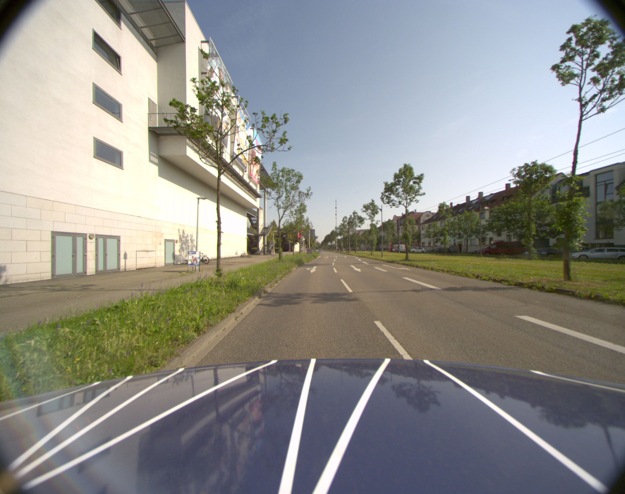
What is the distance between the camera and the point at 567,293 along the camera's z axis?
6.48m

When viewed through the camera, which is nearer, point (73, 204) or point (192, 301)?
point (192, 301)

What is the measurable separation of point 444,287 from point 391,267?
8.53 meters

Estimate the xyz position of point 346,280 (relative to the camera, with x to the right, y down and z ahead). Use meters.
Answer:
(1.66, 1.55, 11.11)

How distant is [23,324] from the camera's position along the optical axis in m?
4.61

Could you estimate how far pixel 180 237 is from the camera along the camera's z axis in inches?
763

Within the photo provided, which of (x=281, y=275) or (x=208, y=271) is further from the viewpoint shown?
(x=208, y=271)

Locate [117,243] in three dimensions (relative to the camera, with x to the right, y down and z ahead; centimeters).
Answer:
(-1181, -39, 1321)

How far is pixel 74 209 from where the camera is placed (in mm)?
10842

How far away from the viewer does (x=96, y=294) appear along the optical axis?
7.58 metres

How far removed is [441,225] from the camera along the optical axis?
70.4 meters

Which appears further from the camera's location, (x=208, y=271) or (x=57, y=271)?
(x=208, y=271)

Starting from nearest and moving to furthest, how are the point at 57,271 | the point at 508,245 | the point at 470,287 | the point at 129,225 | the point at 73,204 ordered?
the point at 470,287 → the point at 57,271 → the point at 73,204 → the point at 129,225 → the point at 508,245

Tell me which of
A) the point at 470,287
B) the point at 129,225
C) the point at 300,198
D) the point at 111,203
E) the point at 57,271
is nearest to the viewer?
the point at 470,287

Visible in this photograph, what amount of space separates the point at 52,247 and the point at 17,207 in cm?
199

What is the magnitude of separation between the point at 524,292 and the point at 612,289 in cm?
265

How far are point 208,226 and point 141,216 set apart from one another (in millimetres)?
9462

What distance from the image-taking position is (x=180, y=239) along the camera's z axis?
1934cm

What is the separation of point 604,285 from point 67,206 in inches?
886

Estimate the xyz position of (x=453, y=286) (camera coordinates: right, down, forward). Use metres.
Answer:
(5.60, 1.49, 8.80)

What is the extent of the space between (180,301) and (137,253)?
39.6 ft

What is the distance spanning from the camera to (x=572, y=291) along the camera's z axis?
22.0 ft

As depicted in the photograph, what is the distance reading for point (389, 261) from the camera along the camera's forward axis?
21.4m
